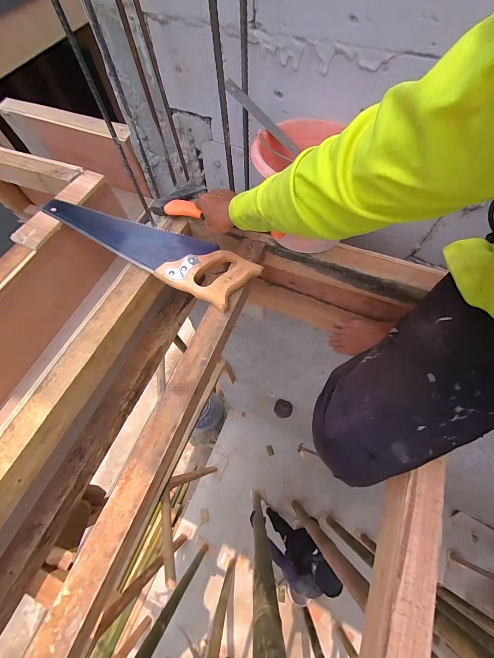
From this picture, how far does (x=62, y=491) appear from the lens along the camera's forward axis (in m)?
0.565

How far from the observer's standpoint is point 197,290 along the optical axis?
19.96 inches

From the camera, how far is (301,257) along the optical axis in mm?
568

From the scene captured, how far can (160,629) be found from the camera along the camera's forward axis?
5.340ft

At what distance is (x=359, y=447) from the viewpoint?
1.076 feet

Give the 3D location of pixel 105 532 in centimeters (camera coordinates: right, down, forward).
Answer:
(-19.2, 27.6, 36.5)

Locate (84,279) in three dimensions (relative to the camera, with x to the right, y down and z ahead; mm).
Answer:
(-445, -136, 738)

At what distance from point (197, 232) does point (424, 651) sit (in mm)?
747

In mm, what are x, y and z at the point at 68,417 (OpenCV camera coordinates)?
(-320, 158, 481)

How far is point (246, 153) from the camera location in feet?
1.952

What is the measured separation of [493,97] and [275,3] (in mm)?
505

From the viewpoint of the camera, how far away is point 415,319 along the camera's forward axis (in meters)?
0.378

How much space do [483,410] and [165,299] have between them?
69.3 centimetres

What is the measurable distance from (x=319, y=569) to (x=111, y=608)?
1.484 meters

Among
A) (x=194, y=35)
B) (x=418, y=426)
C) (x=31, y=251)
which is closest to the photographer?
(x=418, y=426)

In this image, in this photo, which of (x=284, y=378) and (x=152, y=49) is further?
(x=284, y=378)

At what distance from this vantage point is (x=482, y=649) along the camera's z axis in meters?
1.041

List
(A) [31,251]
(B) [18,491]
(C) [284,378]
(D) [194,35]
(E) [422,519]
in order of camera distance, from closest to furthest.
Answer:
1. (E) [422,519]
2. (B) [18,491]
3. (D) [194,35]
4. (A) [31,251]
5. (C) [284,378]

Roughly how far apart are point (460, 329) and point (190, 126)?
2.355 ft

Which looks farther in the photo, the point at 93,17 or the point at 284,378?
the point at 284,378

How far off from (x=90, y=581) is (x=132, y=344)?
0.470m

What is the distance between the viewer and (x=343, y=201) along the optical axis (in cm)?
24.5

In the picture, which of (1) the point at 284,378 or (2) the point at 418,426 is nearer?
(2) the point at 418,426
